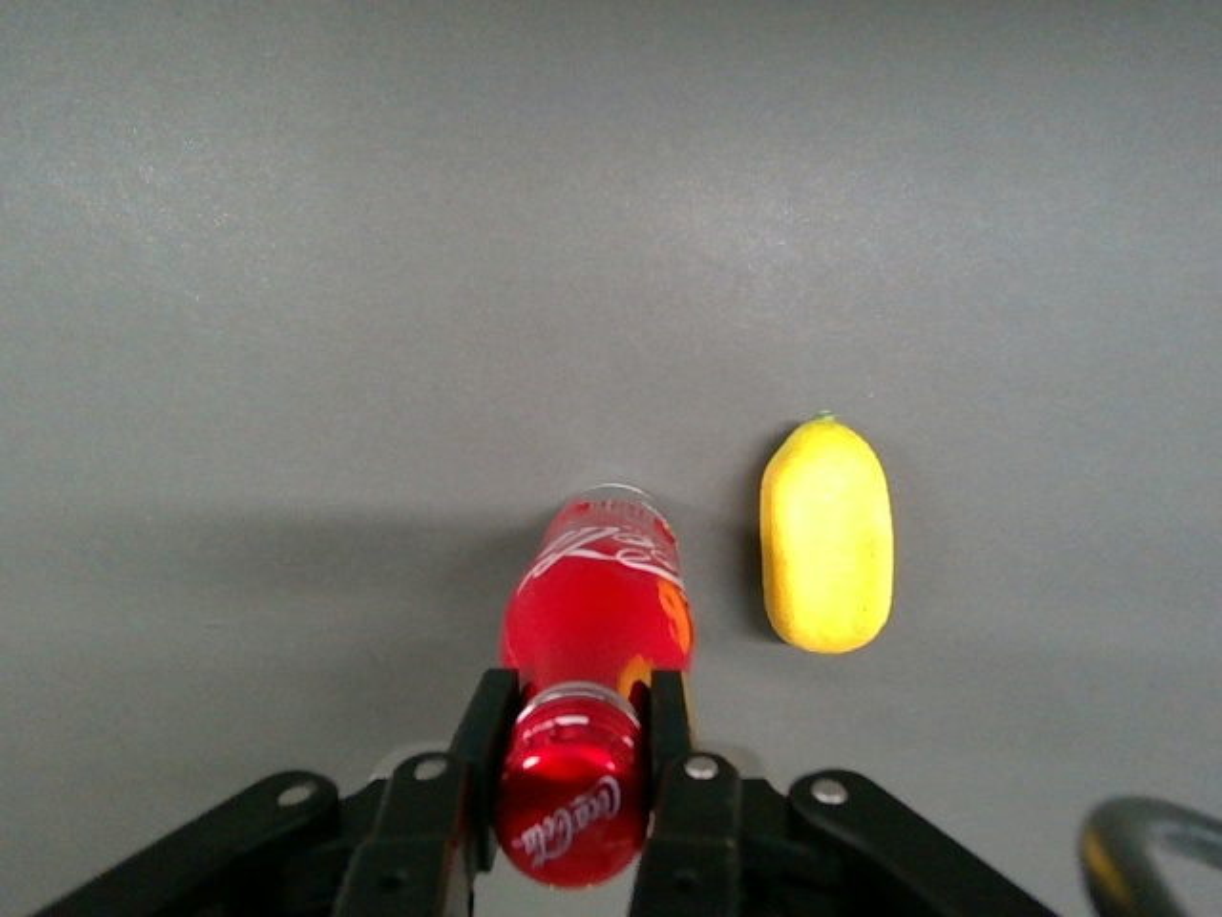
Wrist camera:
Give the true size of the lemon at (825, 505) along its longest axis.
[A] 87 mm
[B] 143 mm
A
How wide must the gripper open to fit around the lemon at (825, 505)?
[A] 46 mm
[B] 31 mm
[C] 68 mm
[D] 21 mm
A
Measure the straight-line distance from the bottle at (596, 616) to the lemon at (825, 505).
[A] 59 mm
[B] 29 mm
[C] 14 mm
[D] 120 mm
D
